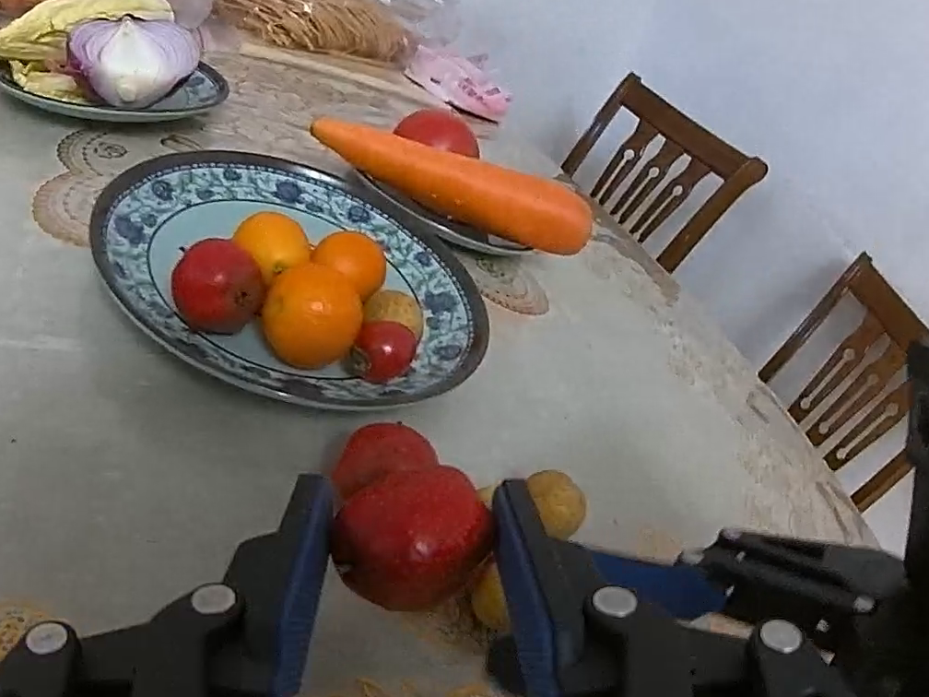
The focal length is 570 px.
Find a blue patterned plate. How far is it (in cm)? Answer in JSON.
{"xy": [136, 217], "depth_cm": 21.6}
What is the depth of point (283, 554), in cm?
8.9
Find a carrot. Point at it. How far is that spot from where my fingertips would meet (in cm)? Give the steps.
Where the fingertips would meet: pixel (406, 495), depth ≈ 13.1 cm
Carrot: pixel (459, 189), depth ≈ 32.3 cm
Forward = object depth − fingertip depth = 32.3 − 13.1 = 19.2 cm
Right of the fingertips ≈ 3.1 cm
Down from the fingertips ≈ -12.8 cm
Total distance = √(forward² + right² + down²) = √(19.2² + 3.1² + (-12.8)²) = 23.3 cm
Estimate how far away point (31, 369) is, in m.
0.15
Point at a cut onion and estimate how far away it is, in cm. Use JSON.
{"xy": [132, 55], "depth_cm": 27.0}
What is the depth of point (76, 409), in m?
0.15
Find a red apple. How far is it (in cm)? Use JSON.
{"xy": [413, 549], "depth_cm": 10.2}
